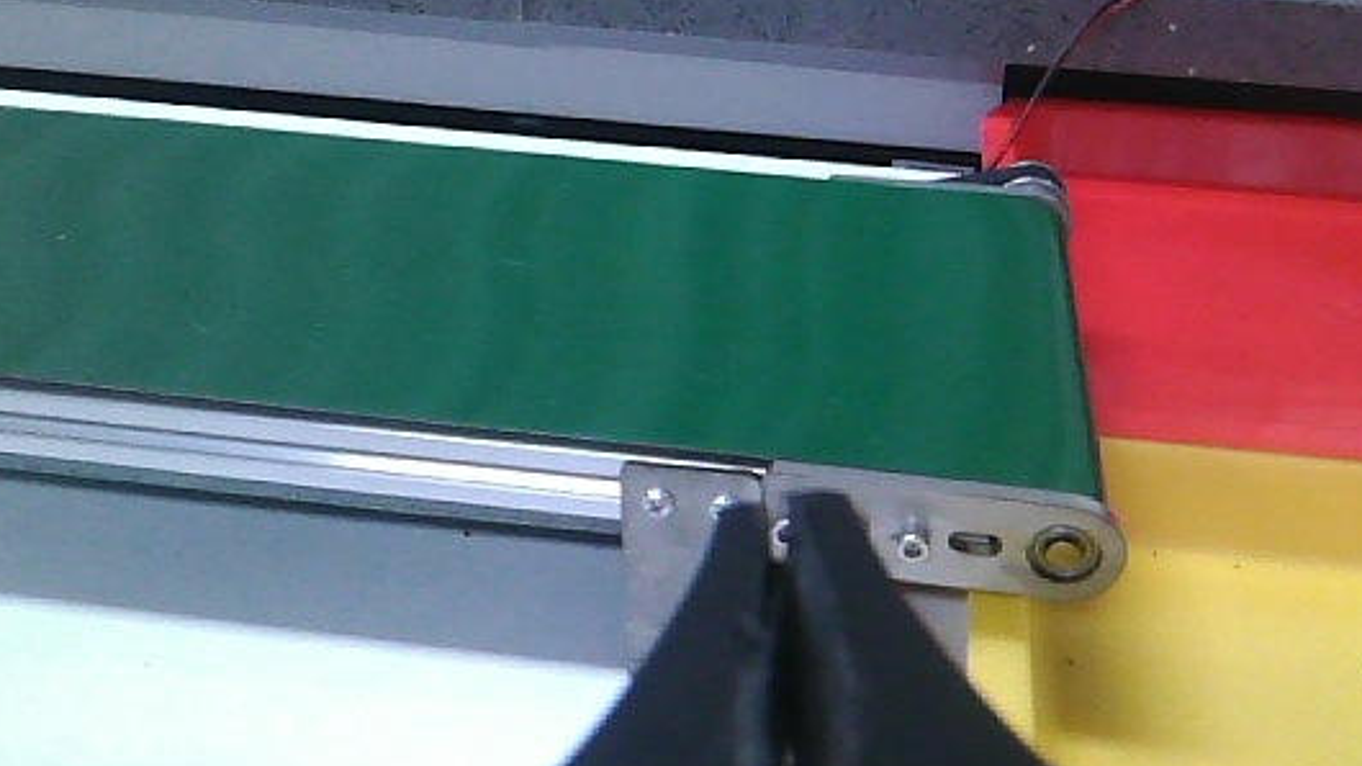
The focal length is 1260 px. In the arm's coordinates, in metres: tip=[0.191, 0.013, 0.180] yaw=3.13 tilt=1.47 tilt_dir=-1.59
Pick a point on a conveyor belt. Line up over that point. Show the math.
Conveyor belt: at (502, 286)
Where the gripper would land: below the picture
Offset right in the picture: about -0.079 m
Offset up in the picture: about 0.222 m
Picture right, in the arm's axes = (cos(yaw), sin(yaw)) = (cos(3.13), sin(3.13)) = (-1.000, 0.012)
Picture up, in the arm's axes = (-sin(yaw), cos(yaw)) = (-0.012, -1.000)
Move = offset right * picture right + offset up * picture up = -0.079 * (-1.000, 0.012) + 0.222 * (-0.012, -1.000) = (0.076, -0.223) m
New position = tip + move = (0.191, 0.013) + (0.076, -0.223) = (0.267, -0.210) m
Distance to move = sqrt(0.076^2 + (-0.223)^2) = 0.236 m
Already lined up (within 0.02 m)? 0.236 >= 0.02, so no
